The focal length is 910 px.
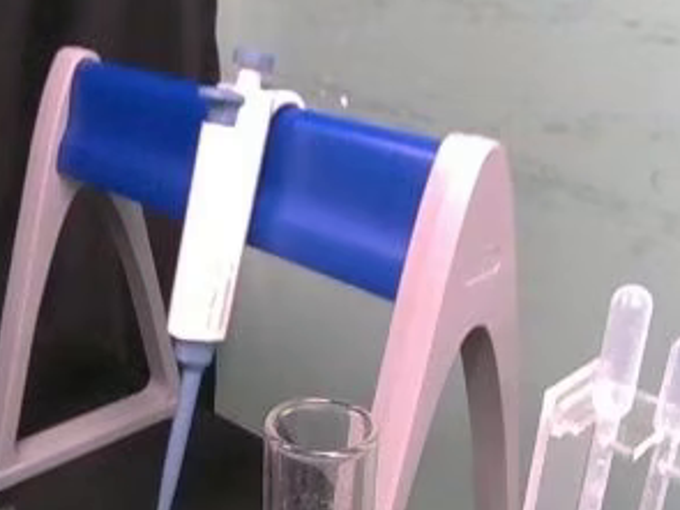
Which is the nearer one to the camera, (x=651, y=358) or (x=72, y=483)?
(x=72, y=483)

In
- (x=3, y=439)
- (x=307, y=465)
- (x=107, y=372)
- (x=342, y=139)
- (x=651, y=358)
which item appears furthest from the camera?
(x=651, y=358)

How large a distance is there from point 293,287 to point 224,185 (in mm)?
619

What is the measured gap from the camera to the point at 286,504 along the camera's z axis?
140 mm

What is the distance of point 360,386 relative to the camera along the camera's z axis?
1.011 meters

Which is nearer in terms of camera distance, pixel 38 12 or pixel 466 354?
pixel 466 354

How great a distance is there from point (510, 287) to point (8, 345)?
32.5cm

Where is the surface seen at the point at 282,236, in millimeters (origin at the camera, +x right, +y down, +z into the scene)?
(-28, -9, 428)

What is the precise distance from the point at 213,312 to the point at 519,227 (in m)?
0.457

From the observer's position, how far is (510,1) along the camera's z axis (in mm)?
772

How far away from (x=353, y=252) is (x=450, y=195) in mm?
57

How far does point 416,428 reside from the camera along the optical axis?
0.382 metres

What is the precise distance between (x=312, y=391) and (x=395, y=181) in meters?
0.700

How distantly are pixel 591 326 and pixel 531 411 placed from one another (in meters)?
0.113

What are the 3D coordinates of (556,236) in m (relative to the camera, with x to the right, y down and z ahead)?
(0.185, -0.016, 0.808)

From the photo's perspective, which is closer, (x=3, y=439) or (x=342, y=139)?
(x=342, y=139)

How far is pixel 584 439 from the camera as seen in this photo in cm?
36.6

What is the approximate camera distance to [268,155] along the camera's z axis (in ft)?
1.416

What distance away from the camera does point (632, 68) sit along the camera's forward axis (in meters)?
0.729

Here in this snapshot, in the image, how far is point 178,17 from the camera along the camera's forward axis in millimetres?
890

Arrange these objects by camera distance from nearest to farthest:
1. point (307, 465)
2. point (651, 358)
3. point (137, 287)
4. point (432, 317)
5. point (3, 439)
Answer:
point (307, 465) → point (432, 317) → point (3, 439) → point (137, 287) → point (651, 358)

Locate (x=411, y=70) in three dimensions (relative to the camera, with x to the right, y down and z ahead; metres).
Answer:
(0.064, -0.170, 0.847)

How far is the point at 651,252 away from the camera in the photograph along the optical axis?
762 millimetres
